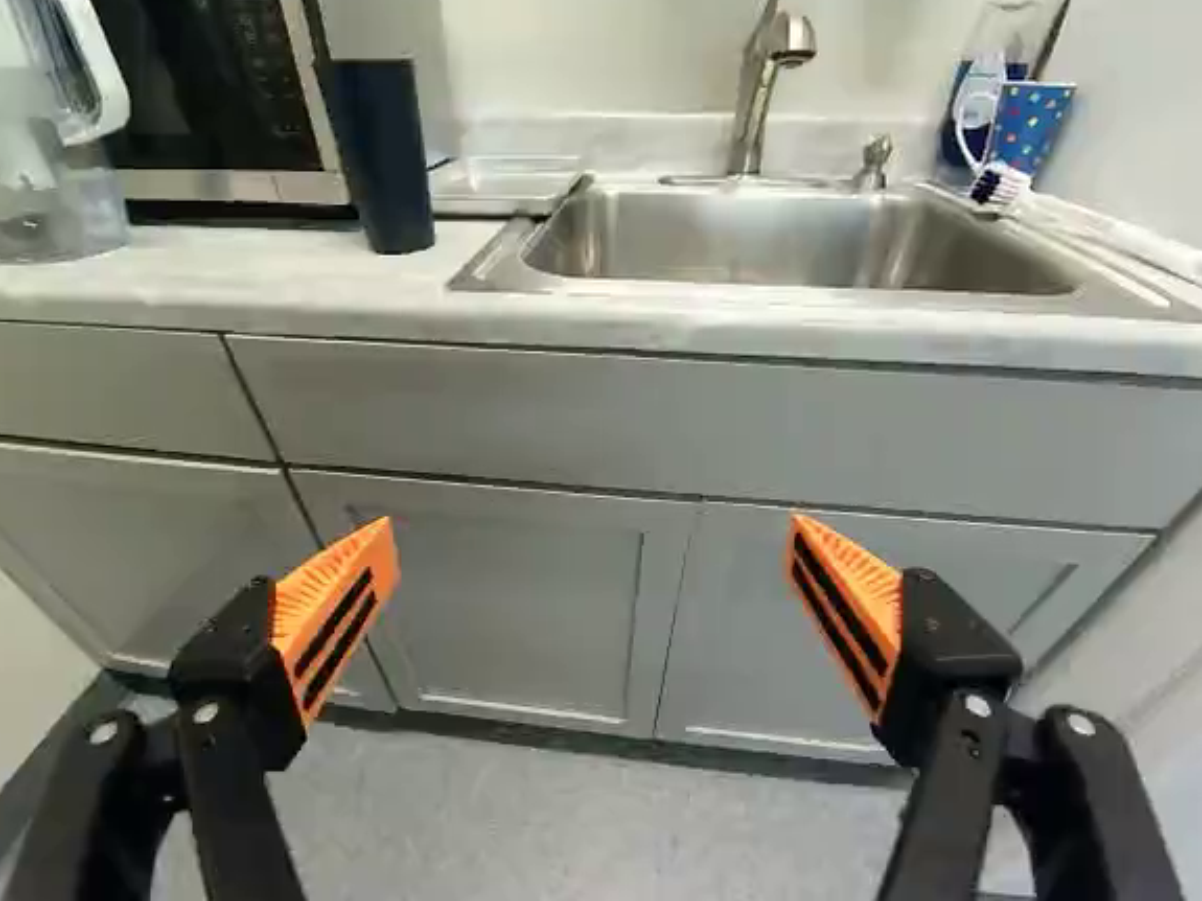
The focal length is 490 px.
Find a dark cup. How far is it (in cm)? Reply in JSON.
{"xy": [375, 105], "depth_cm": 41.8}
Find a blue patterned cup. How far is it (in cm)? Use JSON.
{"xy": [1031, 111], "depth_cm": 59.9}
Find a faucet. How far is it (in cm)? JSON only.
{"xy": [780, 44], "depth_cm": 50.1}
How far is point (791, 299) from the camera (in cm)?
39.0
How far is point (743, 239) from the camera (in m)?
0.737
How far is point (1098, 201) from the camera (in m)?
0.564
